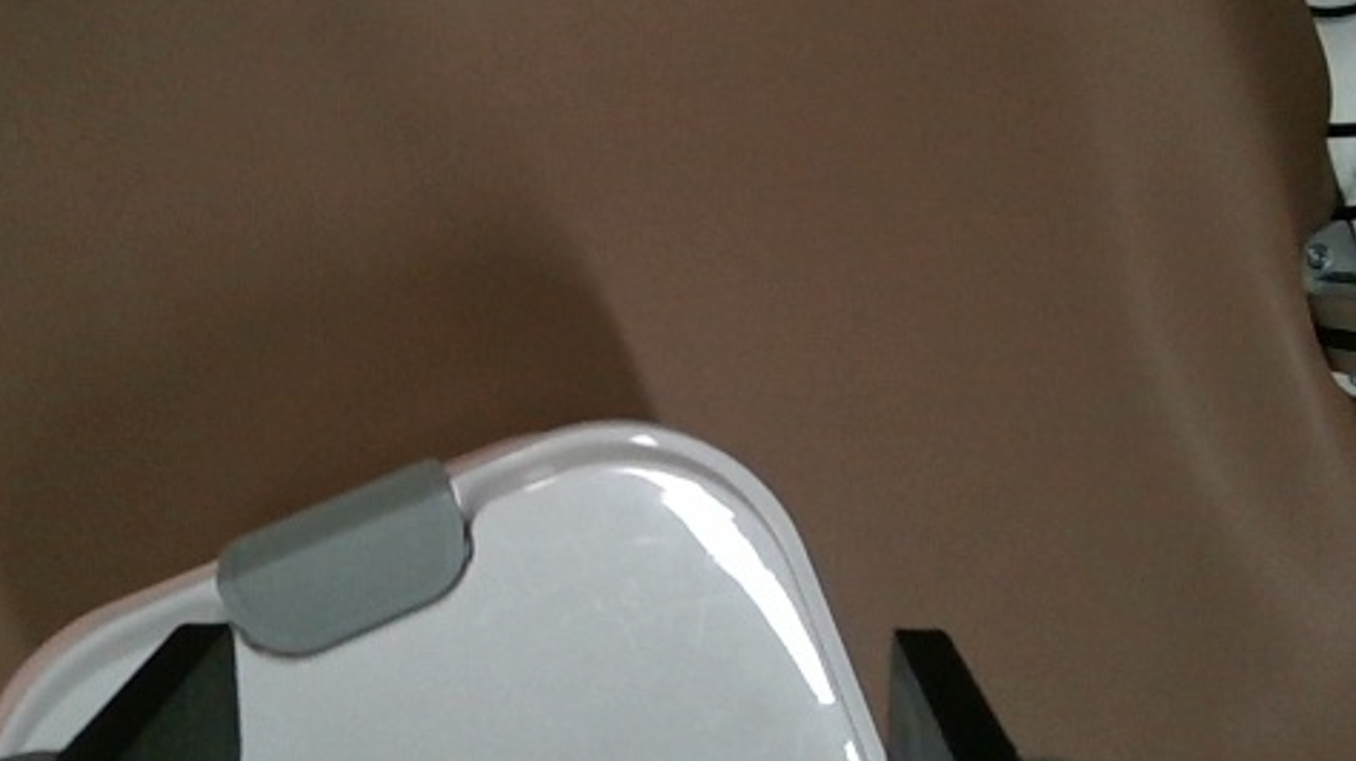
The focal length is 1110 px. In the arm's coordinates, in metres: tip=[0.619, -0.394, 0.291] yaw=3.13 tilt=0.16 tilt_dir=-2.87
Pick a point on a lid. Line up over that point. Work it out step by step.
Lid: at (602, 730)
Spot straight below the gripper: (515, 477)
Gap right in the image ≈ 0.023 m
Gap up in the image ≈ -0.075 m
Image right, in the arm's axes = (cos(yaw), sin(yaw)) = (cos(3.13), sin(3.13)) = (-1.000, 0.012)
Image up, in the arm's axes = (-sin(yaw), cos(yaw)) = (-0.012, -1.000)
Move = gap right · image right + gap up · image up = 0.023 · (-1.000, 0.012) + (-0.075) · (-0.012, -1.000) = (-0.022, 0.075) m
Goal = tip + move = (0.619, -0.394) + (-0.022, 0.075) = (0.597, -0.319) m
Distance to move = √((-0.022)² + 0.075²) = 0.078 m
Lined up to begin with (within 0.02 m)? 0.078 ≥ 0.02, so no
